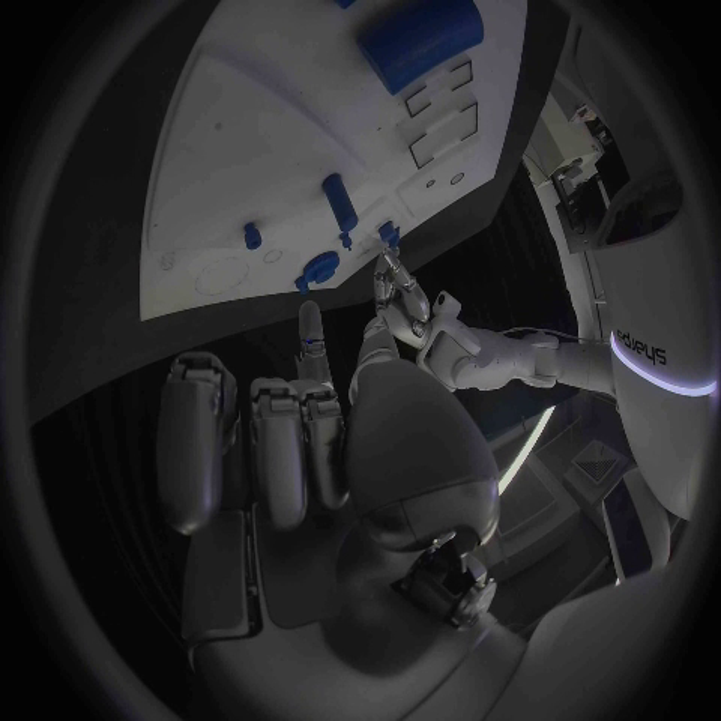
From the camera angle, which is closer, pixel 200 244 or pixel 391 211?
pixel 200 244

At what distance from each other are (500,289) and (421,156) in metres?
1.357

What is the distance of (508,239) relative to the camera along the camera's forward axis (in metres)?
1.049

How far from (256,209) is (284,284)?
183 millimetres

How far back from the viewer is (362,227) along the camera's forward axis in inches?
10.16

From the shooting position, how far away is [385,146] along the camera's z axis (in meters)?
0.140

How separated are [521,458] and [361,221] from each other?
163.8 cm

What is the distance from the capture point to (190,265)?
0.139 metres

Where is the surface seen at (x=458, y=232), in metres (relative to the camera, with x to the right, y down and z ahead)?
(0.310, -0.309, 0.517)

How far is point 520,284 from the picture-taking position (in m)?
1.071

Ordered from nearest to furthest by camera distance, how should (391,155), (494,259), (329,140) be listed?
(329,140)
(391,155)
(494,259)

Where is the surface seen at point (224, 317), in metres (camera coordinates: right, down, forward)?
(-0.213, -0.055, 0.283)

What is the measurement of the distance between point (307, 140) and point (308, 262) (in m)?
0.186

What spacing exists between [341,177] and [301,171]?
39mm

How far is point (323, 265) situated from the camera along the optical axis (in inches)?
11.21

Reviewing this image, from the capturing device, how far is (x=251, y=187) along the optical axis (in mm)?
103

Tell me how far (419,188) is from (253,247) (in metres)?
0.209

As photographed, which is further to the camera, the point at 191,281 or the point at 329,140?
the point at 191,281

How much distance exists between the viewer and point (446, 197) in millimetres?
269

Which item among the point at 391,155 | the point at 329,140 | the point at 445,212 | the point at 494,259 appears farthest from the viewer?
the point at 494,259

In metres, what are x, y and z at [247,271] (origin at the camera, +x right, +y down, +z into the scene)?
(-0.129, -0.084, 0.209)

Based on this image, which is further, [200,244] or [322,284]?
[322,284]

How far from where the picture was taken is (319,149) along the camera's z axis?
0.346 ft
